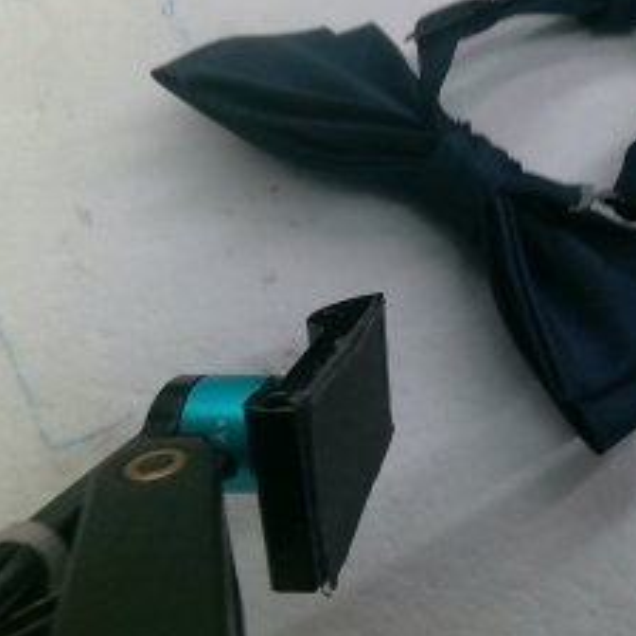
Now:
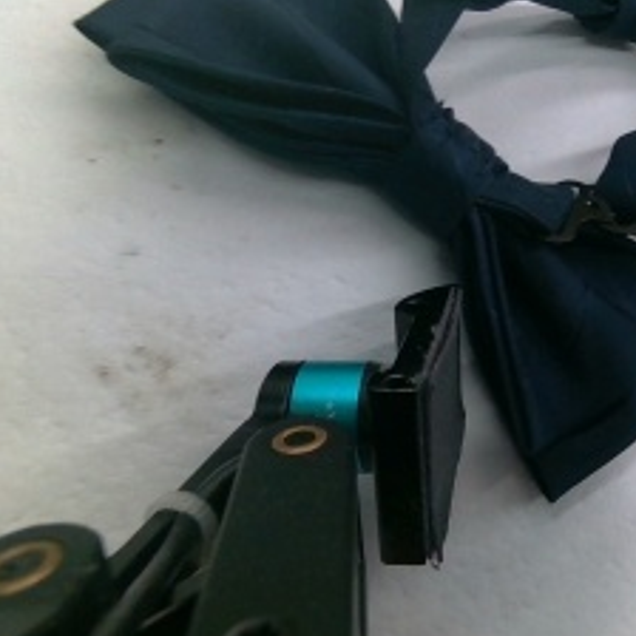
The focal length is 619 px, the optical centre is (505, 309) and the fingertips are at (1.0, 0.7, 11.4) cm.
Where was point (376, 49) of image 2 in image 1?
[400, 88]
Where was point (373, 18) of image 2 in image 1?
[395, 71]
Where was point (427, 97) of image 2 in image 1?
[445, 118]
